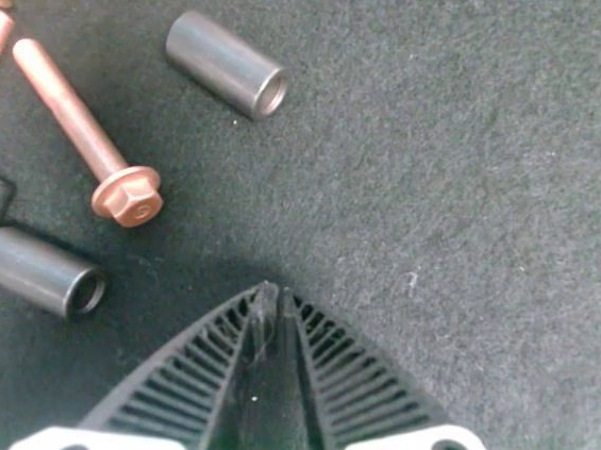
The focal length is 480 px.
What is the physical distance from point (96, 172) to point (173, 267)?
38 mm

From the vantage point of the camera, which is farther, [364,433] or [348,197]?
[348,197]

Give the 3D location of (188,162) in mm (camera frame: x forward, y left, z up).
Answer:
(150, 35, 19)

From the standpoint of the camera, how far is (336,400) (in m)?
0.088

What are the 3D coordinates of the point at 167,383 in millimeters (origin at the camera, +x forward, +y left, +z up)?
(90, 25, -30)

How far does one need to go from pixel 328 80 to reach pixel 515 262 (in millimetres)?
75

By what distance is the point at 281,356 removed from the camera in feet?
0.432

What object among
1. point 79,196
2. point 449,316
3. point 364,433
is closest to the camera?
point 364,433

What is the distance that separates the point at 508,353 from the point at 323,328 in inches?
2.12

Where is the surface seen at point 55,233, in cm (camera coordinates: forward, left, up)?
(15.4, 7.8, -0.3)

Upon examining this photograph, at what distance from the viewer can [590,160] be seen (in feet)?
0.424

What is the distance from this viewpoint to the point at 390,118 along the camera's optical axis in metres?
0.140

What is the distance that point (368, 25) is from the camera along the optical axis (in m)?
0.145

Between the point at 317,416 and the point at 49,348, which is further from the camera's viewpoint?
the point at 49,348

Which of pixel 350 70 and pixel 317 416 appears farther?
pixel 350 70

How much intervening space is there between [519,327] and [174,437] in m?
0.093

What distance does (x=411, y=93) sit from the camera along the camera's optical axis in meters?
0.140

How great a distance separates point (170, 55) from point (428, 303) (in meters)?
0.108

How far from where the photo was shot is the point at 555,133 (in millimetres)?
132

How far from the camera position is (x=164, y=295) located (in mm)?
146

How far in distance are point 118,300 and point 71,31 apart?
0.302 feet

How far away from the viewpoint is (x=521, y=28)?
0.449 feet

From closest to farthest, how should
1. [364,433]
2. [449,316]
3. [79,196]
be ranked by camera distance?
[364,433] → [449,316] → [79,196]
